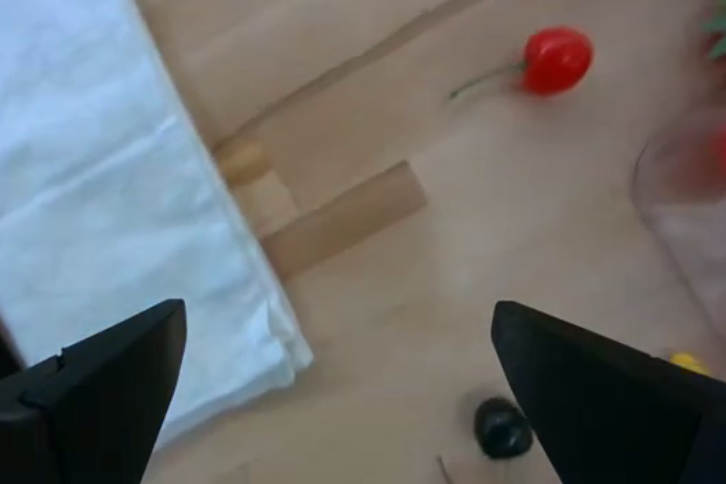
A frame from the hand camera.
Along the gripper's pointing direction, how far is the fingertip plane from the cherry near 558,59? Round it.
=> 0.09 metres
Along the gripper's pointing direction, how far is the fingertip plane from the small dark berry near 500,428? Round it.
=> 0.05 metres
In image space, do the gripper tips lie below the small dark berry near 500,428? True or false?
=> False
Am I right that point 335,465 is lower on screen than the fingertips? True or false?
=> True
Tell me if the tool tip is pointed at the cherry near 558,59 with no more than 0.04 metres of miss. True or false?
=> False
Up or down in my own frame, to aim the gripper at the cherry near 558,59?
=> Up
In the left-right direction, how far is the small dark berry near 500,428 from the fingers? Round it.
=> 0.07 metres right
